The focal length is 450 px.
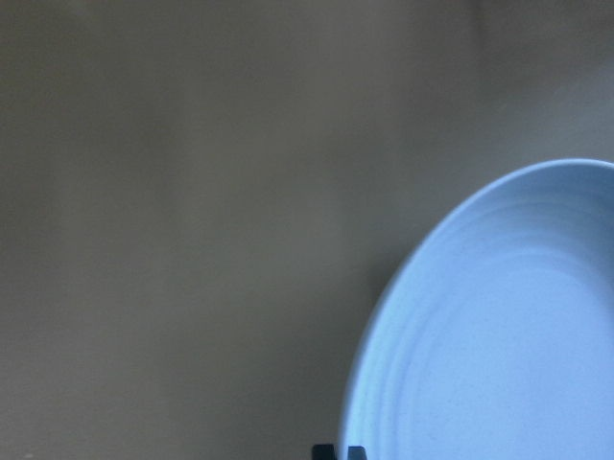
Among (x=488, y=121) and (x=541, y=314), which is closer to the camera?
(x=541, y=314)

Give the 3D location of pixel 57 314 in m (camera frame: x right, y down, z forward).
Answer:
(-0.115, 0.038, 0.205)

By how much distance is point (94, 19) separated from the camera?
0.682 feet

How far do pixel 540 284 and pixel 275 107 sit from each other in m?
0.146

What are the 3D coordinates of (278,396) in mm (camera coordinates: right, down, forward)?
(-14, 78, 213)

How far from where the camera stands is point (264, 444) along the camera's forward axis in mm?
211

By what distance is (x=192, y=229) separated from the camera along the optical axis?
0.211 metres

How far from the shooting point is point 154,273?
210 millimetres

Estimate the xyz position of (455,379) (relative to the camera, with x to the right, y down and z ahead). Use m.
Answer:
(0.061, 0.060, 0.183)

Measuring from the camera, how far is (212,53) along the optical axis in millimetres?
213

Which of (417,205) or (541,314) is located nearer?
(541,314)

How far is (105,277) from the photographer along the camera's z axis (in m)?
0.207

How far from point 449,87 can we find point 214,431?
203mm

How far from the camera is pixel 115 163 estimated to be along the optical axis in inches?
8.21

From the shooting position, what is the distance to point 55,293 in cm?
20.5

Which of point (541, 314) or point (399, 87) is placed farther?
point (399, 87)

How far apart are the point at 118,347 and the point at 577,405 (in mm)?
212

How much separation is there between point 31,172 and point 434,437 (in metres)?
0.211

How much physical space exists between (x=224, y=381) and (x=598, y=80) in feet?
0.799

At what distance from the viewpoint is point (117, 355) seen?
0.680 ft

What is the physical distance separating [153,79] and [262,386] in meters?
0.154
